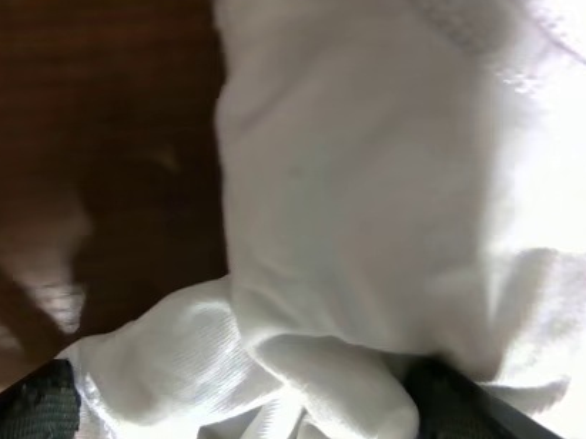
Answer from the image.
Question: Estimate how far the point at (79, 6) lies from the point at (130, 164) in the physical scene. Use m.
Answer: The distance separating the point at (130, 164) and the point at (79, 6) is roughly 0.027 metres.

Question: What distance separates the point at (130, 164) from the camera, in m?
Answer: The point at (130, 164) sits 0.081 metres from the camera.

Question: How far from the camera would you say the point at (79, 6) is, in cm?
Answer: The estimated depth of the point at (79, 6) from the camera is 6.8 centimetres.

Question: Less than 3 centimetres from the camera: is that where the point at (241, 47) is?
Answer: No

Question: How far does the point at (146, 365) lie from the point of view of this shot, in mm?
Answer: In camera coordinates, the point at (146, 365) has a depth of 89 millimetres.

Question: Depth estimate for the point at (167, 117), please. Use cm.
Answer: The point at (167, 117) is at a depth of 8.0 centimetres.

